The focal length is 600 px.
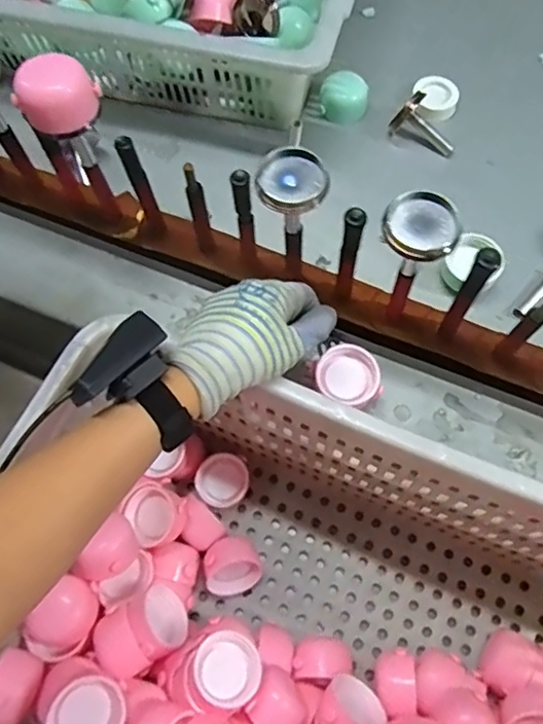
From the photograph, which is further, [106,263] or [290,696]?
[106,263]

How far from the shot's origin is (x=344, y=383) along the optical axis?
22.23 inches

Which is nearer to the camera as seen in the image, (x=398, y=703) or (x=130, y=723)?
(x=130, y=723)

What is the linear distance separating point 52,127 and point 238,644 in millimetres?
468

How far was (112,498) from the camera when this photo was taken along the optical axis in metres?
0.392

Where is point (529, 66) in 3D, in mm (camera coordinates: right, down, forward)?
(327, -376, 714)

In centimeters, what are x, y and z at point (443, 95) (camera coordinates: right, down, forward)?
(20.9, -32.5, 69.0)

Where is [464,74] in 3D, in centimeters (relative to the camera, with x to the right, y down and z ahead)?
(24.6, -36.7, 72.0)

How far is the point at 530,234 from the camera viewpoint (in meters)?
0.636

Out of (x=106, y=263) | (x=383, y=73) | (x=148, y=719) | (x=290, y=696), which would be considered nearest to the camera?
(x=148, y=719)

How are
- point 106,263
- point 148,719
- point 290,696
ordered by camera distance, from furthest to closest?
point 106,263, point 290,696, point 148,719

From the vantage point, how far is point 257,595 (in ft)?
2.232

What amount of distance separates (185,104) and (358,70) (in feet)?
0.733

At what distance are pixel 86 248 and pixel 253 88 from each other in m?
0.254

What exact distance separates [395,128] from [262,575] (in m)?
0.524

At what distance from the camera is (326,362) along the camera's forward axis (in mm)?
562

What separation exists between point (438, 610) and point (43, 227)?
23.47 inches

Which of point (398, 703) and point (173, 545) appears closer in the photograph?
point (398, 703)

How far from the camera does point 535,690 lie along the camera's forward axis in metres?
0.581

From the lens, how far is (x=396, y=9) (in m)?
0.761

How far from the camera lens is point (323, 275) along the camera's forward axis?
1.950ft

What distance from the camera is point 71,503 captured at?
36.1 cm

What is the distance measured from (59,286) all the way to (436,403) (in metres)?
0.405
